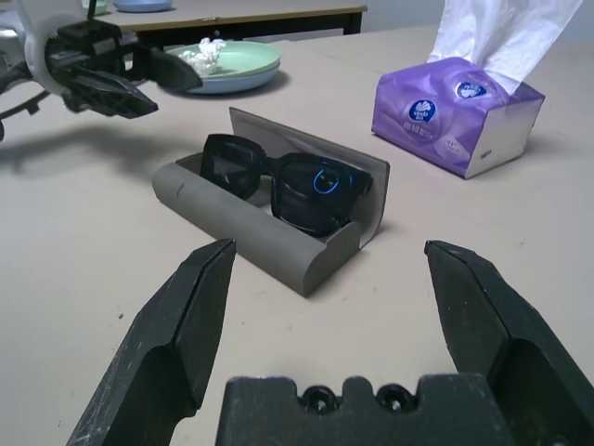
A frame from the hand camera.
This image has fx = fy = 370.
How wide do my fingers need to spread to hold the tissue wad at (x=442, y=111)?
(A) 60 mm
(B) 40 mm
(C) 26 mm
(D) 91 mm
D
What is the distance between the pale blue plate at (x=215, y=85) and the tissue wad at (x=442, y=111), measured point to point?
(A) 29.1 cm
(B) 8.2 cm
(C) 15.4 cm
A
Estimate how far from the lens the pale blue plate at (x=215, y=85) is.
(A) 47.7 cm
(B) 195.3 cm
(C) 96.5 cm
A
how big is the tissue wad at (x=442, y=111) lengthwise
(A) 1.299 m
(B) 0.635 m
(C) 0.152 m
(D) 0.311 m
C
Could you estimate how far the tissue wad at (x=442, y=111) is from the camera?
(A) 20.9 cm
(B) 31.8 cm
B
